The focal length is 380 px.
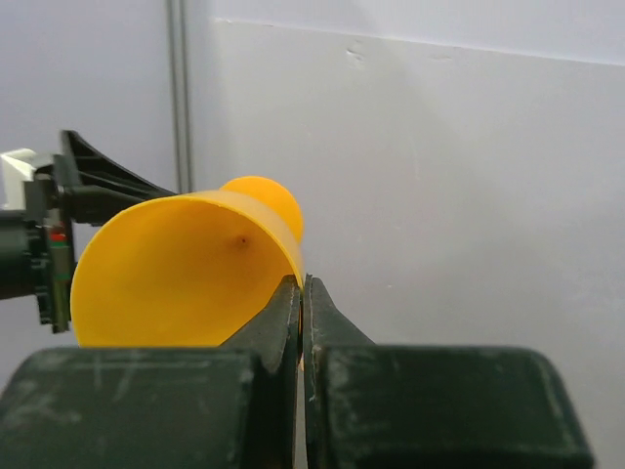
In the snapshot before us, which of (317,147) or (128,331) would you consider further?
(317,147)

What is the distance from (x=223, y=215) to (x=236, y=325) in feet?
0.171

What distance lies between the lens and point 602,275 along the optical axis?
432 mm

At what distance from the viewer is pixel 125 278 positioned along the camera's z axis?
15.2 cm

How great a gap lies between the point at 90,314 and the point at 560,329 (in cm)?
53.1

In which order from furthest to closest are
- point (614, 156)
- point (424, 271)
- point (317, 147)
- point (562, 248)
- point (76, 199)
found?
1. point (317, 147)
2. point (424, 271)
3. point (562, 248)
4. point (614, 156)
5. point (76, 199)

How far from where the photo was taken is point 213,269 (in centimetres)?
18.9

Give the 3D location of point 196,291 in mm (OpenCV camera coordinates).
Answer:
(-52, 25, 181)

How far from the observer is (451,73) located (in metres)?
0.461

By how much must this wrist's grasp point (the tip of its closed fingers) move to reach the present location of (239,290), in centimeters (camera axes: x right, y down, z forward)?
(-3.1, 0.8, 4.1)

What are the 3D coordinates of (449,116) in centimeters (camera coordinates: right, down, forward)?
(17.8, -15.3, 47.8)

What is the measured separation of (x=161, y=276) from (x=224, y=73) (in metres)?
0.605

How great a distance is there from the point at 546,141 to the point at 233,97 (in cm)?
49.8

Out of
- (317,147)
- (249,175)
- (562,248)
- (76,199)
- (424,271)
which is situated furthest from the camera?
(249,175)

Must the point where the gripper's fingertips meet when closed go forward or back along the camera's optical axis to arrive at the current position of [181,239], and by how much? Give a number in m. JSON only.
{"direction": "forward", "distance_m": 0.022}

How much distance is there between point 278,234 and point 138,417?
0.108 metres

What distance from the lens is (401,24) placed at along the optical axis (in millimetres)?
478

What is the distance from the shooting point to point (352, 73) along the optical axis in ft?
1.767

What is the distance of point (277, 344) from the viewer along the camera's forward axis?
0.081 m

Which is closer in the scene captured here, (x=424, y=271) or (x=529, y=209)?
(x=529, y=209)

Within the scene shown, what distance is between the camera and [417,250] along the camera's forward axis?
56.3cm

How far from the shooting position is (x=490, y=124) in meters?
0.453

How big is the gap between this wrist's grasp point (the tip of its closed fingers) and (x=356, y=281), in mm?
509

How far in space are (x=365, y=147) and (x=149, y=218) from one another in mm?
456

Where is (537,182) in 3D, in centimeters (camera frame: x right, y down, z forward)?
(26.8, -6.6, 44.3)

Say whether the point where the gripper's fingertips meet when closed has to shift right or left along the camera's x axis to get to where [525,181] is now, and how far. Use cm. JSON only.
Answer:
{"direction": "right", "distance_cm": 26.0}

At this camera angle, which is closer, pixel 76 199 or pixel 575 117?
pixel 76 199
